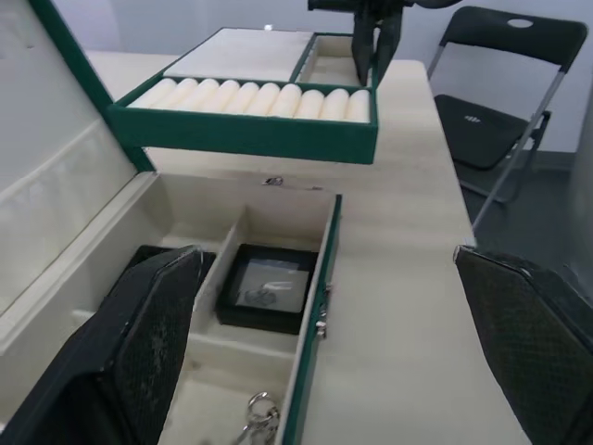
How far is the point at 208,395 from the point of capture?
229 mm

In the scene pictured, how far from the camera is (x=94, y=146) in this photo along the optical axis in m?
0.292

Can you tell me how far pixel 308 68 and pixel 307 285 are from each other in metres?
0.181

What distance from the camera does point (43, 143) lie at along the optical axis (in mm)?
253

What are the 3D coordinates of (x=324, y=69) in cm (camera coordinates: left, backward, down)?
(-2.6, -33.6, -14.0)

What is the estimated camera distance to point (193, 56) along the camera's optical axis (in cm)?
31.9

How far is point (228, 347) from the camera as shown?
0.222 m

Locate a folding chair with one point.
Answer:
(490, 120)

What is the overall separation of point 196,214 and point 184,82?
120 millimetres

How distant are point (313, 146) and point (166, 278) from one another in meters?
0.167

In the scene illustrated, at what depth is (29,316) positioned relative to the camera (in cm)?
21.6

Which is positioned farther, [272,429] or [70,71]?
[70,71]

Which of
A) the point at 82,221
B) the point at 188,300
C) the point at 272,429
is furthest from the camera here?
the point at 82,221

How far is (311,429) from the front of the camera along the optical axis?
217 mm

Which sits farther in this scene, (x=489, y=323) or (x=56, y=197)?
(x=56, y=197)

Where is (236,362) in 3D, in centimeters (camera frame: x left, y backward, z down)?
(3.8, -22.8, 8.8)

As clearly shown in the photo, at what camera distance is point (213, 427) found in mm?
215

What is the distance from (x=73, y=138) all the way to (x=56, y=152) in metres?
0.020
